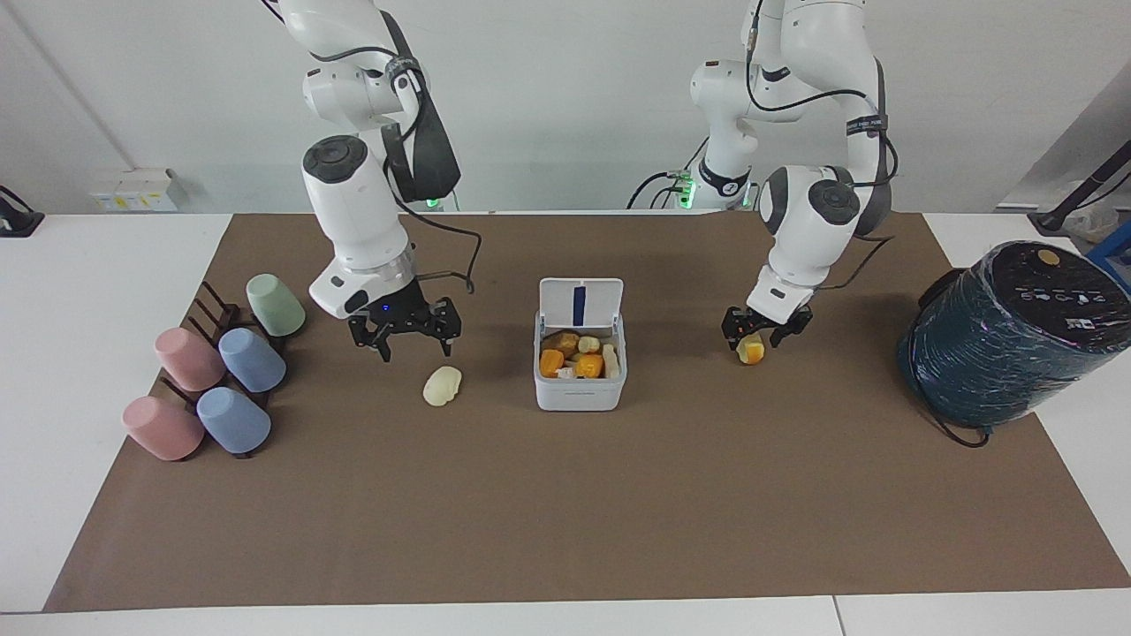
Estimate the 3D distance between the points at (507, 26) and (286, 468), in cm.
127.8
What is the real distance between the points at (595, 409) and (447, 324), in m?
0.31
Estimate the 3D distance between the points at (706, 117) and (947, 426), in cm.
76.7
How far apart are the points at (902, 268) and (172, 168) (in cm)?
221.4
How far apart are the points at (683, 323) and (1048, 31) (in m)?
1.56
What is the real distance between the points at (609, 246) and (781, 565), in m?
0.69
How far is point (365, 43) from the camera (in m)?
0.70
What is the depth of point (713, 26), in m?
1.54
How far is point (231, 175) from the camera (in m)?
1.89
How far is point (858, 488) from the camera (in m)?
0.88
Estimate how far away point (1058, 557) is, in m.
0.83
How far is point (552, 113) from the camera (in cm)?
176.2
